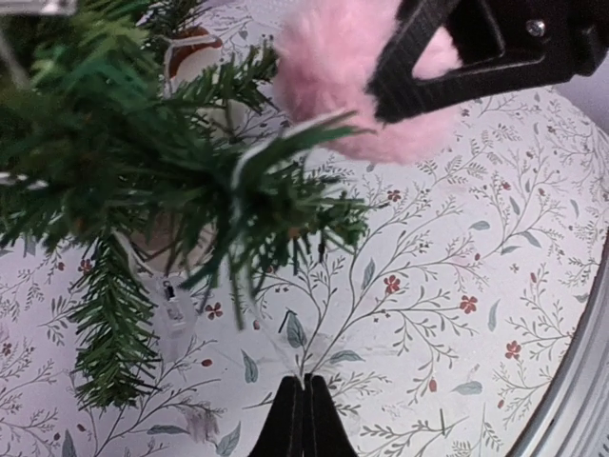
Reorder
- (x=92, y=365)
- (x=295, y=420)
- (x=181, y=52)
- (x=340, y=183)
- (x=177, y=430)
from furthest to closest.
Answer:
(x=340, y=183) > (x=181, y=52) > (x=177, y=430) > (x=92, y=365) > (x=295, y=420)

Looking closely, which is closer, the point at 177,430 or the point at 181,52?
the point at 177,430

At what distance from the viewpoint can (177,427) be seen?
0.201 metres

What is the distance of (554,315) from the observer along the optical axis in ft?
0.805

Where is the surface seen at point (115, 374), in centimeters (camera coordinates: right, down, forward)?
(-9.7, 7.8, 13.8)

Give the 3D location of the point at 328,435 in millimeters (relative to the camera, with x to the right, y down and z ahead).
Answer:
(6, 47, 62)

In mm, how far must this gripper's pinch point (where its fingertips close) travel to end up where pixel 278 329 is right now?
151

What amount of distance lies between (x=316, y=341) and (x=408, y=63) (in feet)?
0.686

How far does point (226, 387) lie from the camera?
218 millimetres

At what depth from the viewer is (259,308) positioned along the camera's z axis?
9.76 inches

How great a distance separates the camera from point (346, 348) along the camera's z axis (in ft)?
0.772

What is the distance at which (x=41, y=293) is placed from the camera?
0.240 metres

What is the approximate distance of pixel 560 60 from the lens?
0.075 metres

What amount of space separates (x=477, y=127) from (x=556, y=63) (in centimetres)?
31.8

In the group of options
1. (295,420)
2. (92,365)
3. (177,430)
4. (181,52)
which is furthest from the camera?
(181,52)

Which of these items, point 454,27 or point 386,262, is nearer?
point 454,27

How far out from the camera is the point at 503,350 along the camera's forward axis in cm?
23.2

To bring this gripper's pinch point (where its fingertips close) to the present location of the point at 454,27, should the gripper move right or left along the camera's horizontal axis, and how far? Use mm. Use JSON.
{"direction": "right", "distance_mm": 53}

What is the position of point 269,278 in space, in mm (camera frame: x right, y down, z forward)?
(-26, 44, 260)

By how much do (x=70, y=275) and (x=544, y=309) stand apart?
456 mm

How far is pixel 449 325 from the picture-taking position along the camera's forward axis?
0.801 ft

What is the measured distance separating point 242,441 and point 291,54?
24.1 cm

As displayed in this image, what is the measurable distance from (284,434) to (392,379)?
19.1cm

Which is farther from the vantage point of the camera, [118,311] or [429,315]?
[429,315]

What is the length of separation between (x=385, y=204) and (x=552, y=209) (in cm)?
21.5

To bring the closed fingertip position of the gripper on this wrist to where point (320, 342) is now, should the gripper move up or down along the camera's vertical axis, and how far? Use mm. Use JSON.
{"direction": "down", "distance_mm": 38}

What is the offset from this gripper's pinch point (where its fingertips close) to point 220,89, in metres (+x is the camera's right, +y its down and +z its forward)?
(-0.039, -0.115, 0.047)
